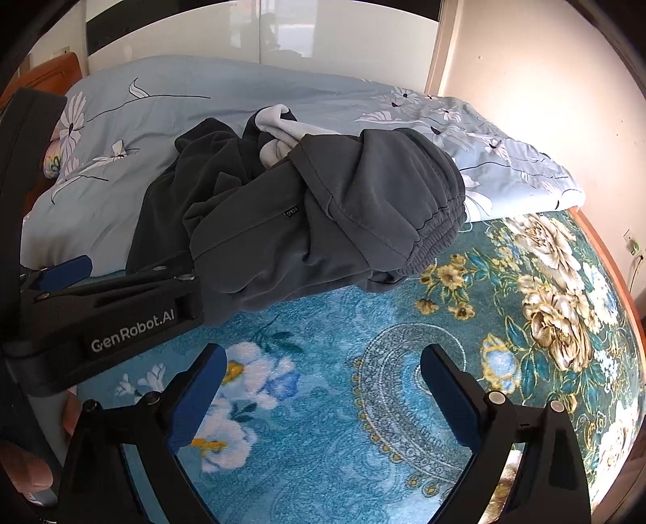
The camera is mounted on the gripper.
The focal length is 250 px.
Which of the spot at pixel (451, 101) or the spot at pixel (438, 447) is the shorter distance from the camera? It's the spot at pixel (438, 447).
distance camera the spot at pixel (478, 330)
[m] The camera is 0.275 meters from the spot at pixel (478, 330).
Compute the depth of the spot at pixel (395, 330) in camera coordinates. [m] 0.277 meters.
